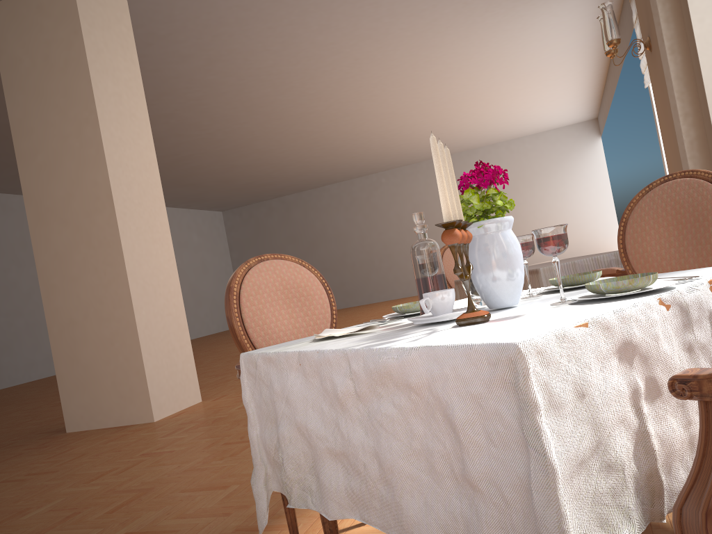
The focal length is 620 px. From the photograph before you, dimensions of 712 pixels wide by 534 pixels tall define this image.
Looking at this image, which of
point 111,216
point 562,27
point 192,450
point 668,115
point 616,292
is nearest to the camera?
point 616,292

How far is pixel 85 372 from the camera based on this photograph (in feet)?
16.5

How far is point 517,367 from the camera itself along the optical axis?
2.45 ft

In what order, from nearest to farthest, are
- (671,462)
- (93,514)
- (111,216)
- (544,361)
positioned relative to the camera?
(544,361), (671,462), (93,514), (111,216)

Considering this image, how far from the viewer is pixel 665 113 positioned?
3975mm

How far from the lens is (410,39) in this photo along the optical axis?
8.70 metres

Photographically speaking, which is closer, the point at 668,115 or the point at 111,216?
the point at 668,115

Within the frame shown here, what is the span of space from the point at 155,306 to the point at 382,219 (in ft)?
48.0

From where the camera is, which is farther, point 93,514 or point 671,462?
point 93,514

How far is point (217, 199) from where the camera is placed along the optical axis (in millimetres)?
18589

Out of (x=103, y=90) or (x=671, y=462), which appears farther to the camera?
(x=103, y=90)

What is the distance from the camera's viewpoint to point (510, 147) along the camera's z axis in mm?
17970

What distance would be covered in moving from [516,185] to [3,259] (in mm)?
13248

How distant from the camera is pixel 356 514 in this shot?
1087 millimetres

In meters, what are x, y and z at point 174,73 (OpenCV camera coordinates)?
(-2.45, -2.71, 8.32)

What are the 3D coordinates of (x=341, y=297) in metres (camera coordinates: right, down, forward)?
(-0.48, 0.74, 19.93)

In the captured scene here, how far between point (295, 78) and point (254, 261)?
7.99 m

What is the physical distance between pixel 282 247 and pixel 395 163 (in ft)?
15.9

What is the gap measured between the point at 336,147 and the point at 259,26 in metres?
7.27

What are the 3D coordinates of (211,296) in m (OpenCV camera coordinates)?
(-4.62, 0.70, 19.65)

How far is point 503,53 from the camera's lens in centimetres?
1011

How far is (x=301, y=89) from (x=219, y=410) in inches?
259

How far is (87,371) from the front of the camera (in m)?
5.01
